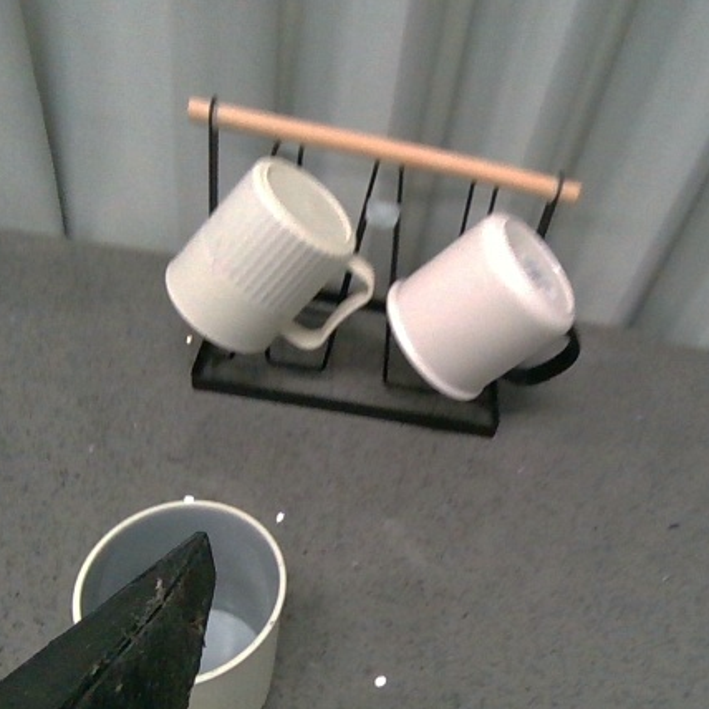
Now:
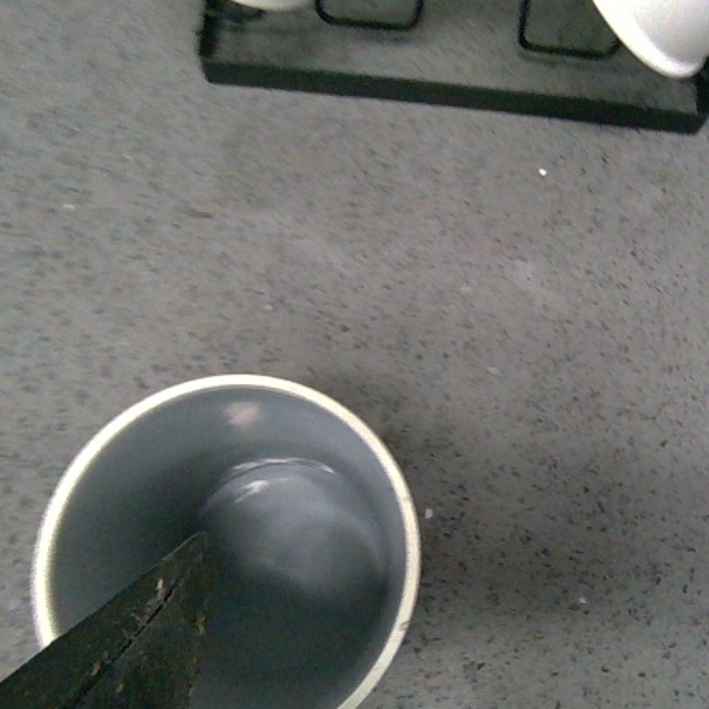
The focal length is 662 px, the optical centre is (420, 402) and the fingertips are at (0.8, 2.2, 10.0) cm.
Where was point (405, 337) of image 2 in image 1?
[297, 539]
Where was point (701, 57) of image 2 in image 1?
[477, 390]
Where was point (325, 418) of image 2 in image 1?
[253, 547]
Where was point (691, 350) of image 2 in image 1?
[485, 559]
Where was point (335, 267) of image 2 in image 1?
[257, 496]
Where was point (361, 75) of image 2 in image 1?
[287, 391]
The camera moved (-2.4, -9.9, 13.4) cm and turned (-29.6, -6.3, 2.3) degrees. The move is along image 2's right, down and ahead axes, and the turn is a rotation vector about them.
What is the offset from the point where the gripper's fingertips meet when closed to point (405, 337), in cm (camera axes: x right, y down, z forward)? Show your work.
Match in image 1: (297, 539)
Lens distortion: small
Corrected for the turn = (297, 539) rotated by (29.6, 6.3, -2.3) degrees = (369, 192)
Shift in y = 192 − 337 = -145 px
Pixels from centre = 192 − 402 = -210 px
Depth = (focal length × move down − pixels from centre × move ahead) / shift = (662 × (-9.9) − (-210) × 13.4) / (-145) = (-6553.8 − (-2814)) / (-145) = -3739.8 / (-145) = 25.8 cm
Right of the camera = (x − centre x) × depth / focal length = (405 − 420) × 25.8 / 662 = -0.6 cm
Down from the camera = (y − centre y) × depth / focal length = (337 − 402) × 25.8 / 662 = -2.5 cm
From the fingertips = (right, down, depth) − fingertips = (-0.6, -2.5, 25.8) − (0.8, 2.2, 10.0) = (-1.4, -4.7, 15.8) cm
Would the fingertips close on that exact spot? no
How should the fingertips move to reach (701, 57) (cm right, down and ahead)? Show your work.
Match in image 1: (477, 390)
Lens distortion: small
Corrected for the turn = (477, 390) rotated by (29.6, 6.3, -2.3) degrees = (560, 1)
Shift in x = 560 − 701 = -141 px
Pixels from centre = 560 − 420 = 140 px
Depth = (focal length × move right − pixels from centre × move ahead) / shift = (662 × (-2.4) − 140 × 13.4) / (-141) = (-1588.8 − 1876) / (-141) = -3464.8 / (-141) = 24.6 cm
Right of the camera ≈ 10.6 cm
Down from the camera ≈ -13.0 cm
From the fingertips = (right, down, depth) − fingertips = (10.6, -13.0, 24.6) − (0.8, 2.2, 10.0) = (9.8, -15.2, 14.6) cm
Would the fingertips close on that exact spot? no
